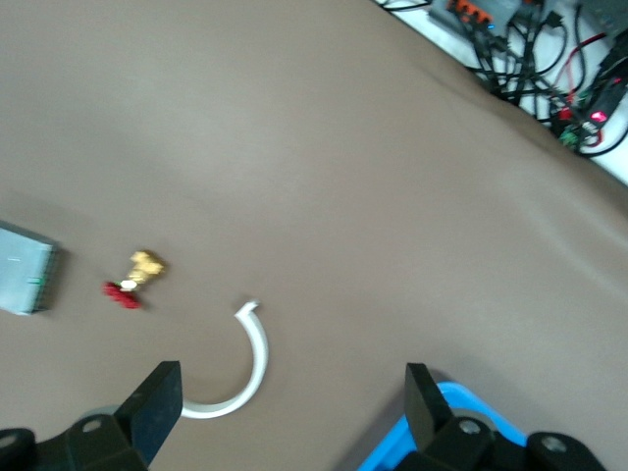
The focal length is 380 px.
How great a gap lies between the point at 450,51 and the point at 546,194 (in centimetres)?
22.8

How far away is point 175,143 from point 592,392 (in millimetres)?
654

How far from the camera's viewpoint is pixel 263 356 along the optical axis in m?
0.49

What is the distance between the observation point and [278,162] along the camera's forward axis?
0.51 metres

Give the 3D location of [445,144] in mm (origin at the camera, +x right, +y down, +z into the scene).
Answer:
(171, -126, 503)

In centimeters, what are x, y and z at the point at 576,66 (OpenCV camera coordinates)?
(33.4, -22.3, 48.5)

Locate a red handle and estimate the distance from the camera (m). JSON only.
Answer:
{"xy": [123, 295], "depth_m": 0.479}

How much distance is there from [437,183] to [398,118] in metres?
0.10

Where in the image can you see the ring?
(257,354)

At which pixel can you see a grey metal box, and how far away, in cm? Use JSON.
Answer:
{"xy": [25, 281], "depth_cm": 48.5}

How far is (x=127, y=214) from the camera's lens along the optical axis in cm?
51.7

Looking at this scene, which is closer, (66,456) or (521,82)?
(66,456)

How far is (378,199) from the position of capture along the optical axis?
1.665 feet

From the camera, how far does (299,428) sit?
0.52 metres

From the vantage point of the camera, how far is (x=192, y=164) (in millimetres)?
513

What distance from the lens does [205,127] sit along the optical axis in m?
0.51

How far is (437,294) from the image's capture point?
1.669 feet

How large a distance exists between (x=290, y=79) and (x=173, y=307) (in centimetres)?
34.7

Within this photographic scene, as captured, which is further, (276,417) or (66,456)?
(276,417)

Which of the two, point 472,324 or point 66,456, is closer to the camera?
point 66,456
